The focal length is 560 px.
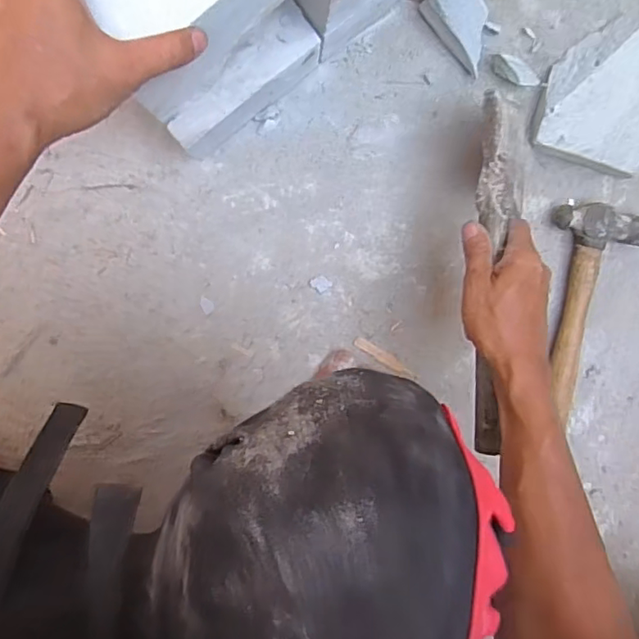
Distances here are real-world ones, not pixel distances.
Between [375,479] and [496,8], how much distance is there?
21.60 inches

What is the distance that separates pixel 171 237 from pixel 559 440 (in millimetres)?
405

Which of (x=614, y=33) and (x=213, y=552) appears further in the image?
(x=614, y=33)

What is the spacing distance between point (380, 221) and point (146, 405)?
1.007ft

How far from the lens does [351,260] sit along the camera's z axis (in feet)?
1.940

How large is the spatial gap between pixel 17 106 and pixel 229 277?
0.292 metres

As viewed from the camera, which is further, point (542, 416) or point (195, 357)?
point (195, 357)

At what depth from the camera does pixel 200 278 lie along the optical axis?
0.584 meters

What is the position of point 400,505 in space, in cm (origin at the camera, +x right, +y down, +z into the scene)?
(2.7, 6.2, 19.1)

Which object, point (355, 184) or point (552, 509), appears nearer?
point (552, 509)

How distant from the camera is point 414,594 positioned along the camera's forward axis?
0.185 meters

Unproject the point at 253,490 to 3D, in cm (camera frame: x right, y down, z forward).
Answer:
(-2.2, 5.6, 18.9)

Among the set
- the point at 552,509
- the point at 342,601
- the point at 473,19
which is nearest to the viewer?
the point at 342,601

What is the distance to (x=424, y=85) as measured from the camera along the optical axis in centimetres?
56.3

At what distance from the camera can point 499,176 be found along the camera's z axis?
481mm

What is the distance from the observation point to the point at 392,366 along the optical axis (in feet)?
1.979

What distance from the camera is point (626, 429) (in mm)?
631

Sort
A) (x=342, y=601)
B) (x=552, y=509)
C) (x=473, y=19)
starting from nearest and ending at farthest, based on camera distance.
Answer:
1. (x=342, y=601)
2. (x=552, y=509)
3. (x=473, y=19)

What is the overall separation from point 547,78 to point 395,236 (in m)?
0.222

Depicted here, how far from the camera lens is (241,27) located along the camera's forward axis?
42.5 centimetres

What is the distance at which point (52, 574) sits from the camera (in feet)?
1.225

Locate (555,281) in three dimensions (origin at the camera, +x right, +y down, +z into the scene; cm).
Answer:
(25.5, -4.1, 60.1)

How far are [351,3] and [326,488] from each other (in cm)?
40.9
